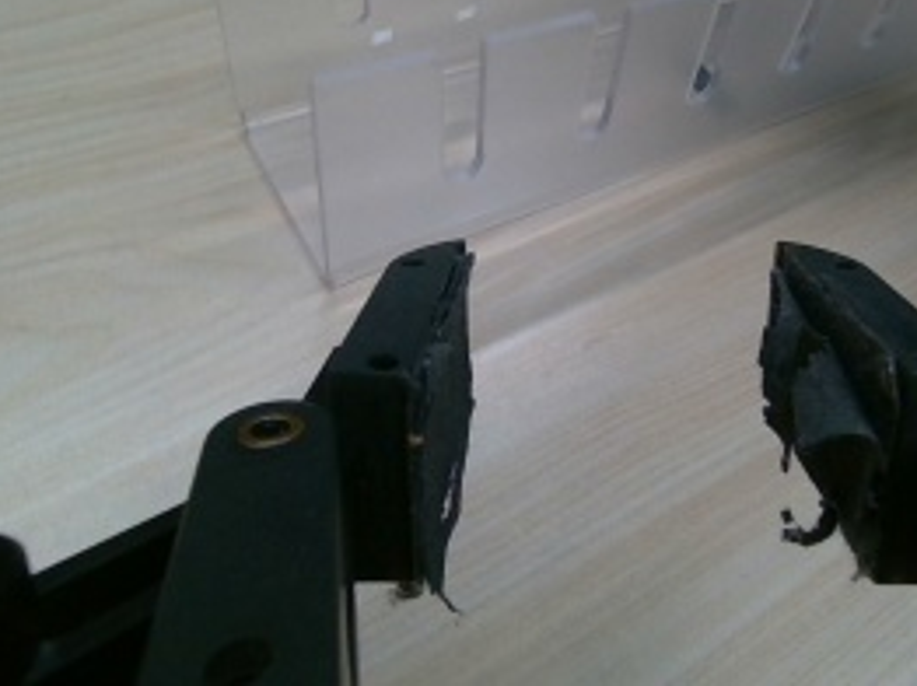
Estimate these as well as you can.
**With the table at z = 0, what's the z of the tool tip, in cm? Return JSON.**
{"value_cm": 7.6}

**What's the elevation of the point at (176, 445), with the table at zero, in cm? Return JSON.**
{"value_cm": 0.0}

